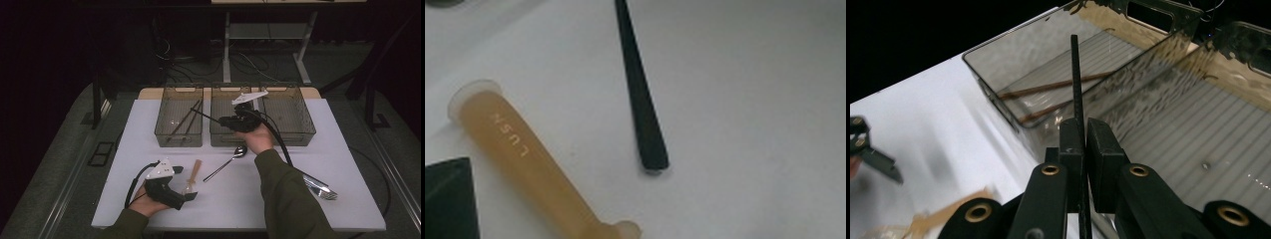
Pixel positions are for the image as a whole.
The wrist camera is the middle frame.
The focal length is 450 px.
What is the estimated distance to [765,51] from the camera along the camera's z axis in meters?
0.221

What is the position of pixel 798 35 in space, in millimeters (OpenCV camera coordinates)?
(86, -44, 234)

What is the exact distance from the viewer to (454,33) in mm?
206

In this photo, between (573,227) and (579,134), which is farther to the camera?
(579,134)

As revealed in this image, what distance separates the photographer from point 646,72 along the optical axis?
7.95 inches

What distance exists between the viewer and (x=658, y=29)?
0.224 metres

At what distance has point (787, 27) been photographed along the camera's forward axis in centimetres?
23.8

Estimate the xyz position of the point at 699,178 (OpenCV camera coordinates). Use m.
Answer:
(0.024, 0.022, 0.166)

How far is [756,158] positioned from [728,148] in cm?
1.2

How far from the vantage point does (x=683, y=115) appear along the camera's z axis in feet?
0.612

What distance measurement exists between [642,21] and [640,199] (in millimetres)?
105

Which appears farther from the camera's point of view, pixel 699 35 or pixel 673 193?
pixel 699 35

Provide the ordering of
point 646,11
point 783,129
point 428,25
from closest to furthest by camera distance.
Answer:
point 783,129 → point 428,25 → point 646,11

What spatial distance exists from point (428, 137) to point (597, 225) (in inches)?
2.98

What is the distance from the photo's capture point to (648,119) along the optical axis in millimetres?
180

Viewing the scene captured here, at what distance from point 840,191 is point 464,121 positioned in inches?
5.61

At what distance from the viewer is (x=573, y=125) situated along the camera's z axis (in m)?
0.177

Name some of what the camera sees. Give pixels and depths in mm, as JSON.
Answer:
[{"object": "black-handled spoon", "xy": [628, 51], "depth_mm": 207}, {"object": "amber baby spoon", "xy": [567, 213], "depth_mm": 138}]
